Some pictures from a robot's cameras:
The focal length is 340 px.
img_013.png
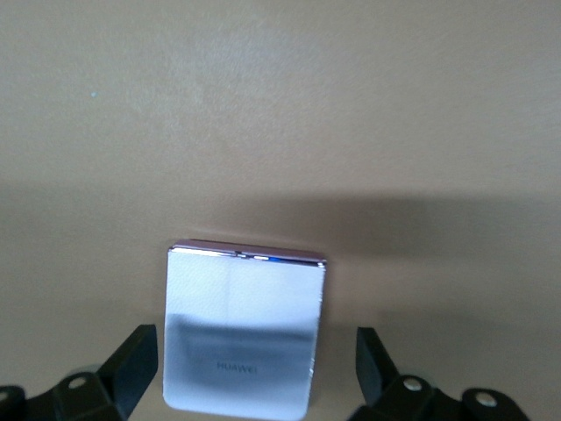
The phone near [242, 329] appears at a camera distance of 16.5 cm.
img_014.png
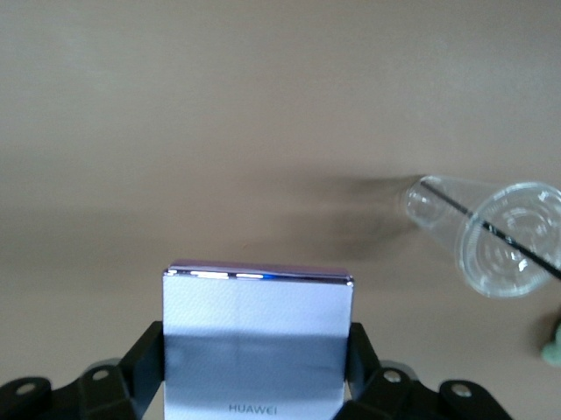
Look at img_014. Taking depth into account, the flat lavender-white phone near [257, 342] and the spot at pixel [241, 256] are 27.2 cm apart.
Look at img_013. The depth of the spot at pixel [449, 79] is 15.3 cm.
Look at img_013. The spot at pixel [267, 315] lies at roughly 16.5 cm from the camera.
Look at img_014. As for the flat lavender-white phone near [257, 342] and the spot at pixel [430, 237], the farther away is the spot at pixel [430, 237].
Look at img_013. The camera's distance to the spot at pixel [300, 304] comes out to 16.3 cm.
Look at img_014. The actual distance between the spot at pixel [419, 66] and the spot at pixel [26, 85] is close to 40.1 cm.
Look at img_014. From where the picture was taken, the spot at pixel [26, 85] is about 32.7 cm away.
